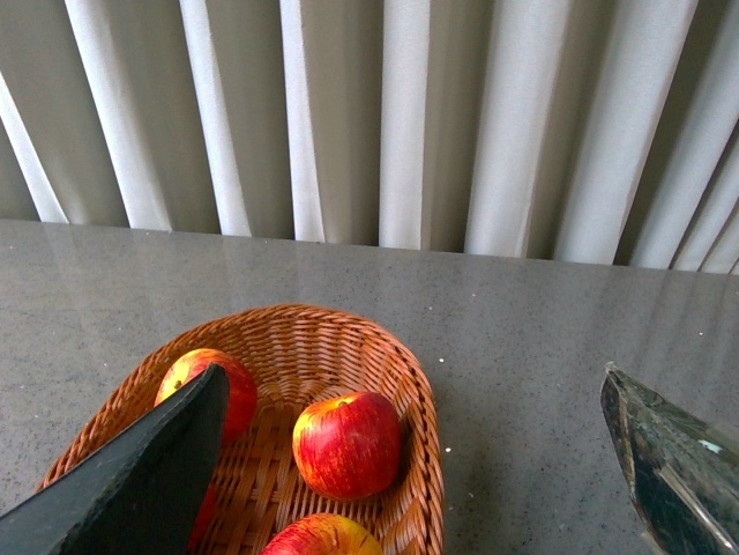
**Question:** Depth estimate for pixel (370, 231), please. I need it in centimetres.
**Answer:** About 72.6 cm

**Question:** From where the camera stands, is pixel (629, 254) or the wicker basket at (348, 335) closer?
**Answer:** The wicker basket at (348, 335)

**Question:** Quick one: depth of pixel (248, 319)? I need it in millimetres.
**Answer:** About 424 mm

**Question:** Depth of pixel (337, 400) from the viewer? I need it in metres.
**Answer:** About 0.315 m

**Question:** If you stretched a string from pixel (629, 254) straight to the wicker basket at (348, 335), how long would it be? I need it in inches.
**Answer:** About 19.7 in

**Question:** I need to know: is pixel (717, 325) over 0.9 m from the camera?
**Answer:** No

